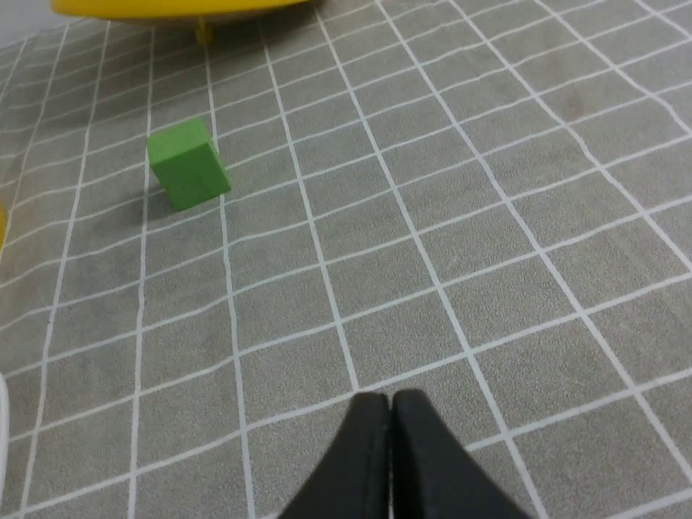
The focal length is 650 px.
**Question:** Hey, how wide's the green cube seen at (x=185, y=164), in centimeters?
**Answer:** ~3.7 cm.

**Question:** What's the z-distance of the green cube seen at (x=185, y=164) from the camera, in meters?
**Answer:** ~0.383 m.

